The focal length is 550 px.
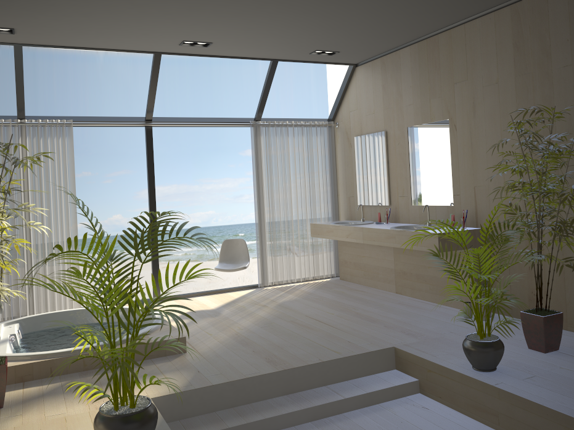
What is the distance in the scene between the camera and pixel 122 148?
1610cm

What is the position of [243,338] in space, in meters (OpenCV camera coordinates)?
(-0.37, 1.04, 4.67)

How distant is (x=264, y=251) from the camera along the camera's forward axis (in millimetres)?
6893

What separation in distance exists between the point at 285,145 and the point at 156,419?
4.72 meters

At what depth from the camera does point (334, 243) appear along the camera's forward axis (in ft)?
24.1

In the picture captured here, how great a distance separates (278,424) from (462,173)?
3029 millimetres

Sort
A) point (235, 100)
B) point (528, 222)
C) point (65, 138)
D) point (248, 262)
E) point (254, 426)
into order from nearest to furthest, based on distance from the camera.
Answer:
point (254, 426)
point (528, 222)
point (65, 138)
point (248, 262)
point (235, 100)

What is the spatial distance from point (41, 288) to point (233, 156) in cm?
1155

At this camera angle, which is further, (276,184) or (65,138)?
(276,184)

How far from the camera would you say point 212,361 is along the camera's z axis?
4.09m

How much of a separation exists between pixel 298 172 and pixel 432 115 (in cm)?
205

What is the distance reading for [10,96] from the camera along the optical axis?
48.0 feet

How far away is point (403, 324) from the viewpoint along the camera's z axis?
4.85 meters

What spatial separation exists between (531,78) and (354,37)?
5.97 feet

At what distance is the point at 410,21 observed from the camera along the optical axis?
5034 mm

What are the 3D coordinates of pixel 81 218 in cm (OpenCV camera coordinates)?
(-589, 9, 1570)

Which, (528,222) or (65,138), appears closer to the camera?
(528,222)

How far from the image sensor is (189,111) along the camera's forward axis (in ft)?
54.7

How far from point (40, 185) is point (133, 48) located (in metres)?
1.75

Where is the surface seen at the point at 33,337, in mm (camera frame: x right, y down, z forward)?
(-2283, 1099, 4996)

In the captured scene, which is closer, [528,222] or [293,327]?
[528,222]

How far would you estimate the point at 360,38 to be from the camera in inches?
219

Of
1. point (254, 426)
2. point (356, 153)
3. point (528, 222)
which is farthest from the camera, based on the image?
point (356, 153)
